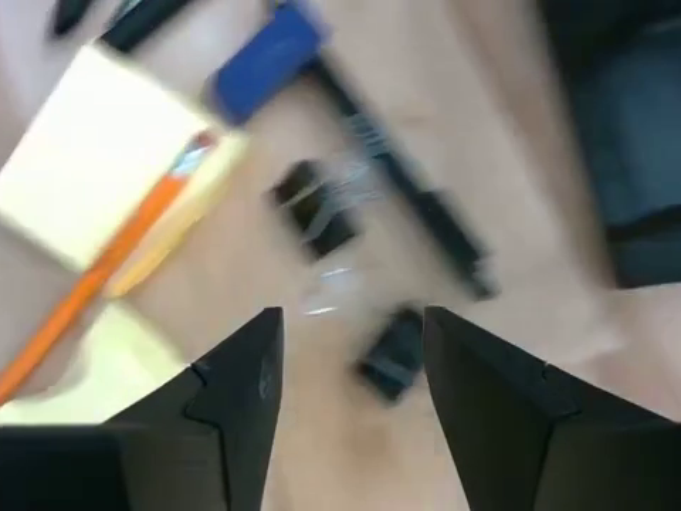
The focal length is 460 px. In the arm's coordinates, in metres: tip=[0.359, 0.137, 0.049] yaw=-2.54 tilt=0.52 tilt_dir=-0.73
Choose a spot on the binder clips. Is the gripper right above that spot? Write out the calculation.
Binder clips: at (315, 207)
Spot straight below the gripper: (369, 326)
Offset right in the picture ≈ -0.019 m
Offset up in the picture ≈ 0.042 m
Picture right, in the arm's axes = (cos(yaw), sin(yaw)) = (cos(-2.54), sin(-2.54)) = (-0.824, -0.566)
Picture up, in the arm's axes = (-sin(yaw), cos(yaw)) = (0.566, -0.824)
Move = offset right × picture right + offset up × picture up = -0.019 × (-0.824, -0.566) + 0.042 × (0.566, -0.824) = (0.039, -0.024) m
Goal = tip + move = (0.359, 0.137) + (0.039, -0.024) = (0.398, 0.113) m
Distance to move = √(0.039² + (-0.024)²) = 0.046 m
Lined up (within 0.02 m)? 0.046 ≥ 0.02, so no
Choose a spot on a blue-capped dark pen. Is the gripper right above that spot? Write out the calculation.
Blue-capped dark pen: at (335, 107)
Spot straight below the gripper: (369, 326)
Offset right in the picture ≈ -0.012 m
Offset up in the picture ≈ 0.083 m
Picture right, in the arm's axes = (cos(yaw), sin(yaw)) = (cos(-2.54), sin(-2.54)) = (-0.824, -0.566)
Picture up, in the arm's axes = (-sin(yaw), cos(yaw)) = (0.566, -0.824)
Move = offset right × picture right + offset up × picture up = -0.012 × (-0.824, -0.566) + 0.083 × (0.566, -0.824) = (0.057, -0.062) m
Goal = tip + move = (0.359, 0.137) + (0.057, -0.062) = (0.416, 0.075) m
Distance to move = √(0.057² + (-0.062)²) = 0.084 m
Lined up (within 0.02 m)? 0.084 ≥ 0.02, so no
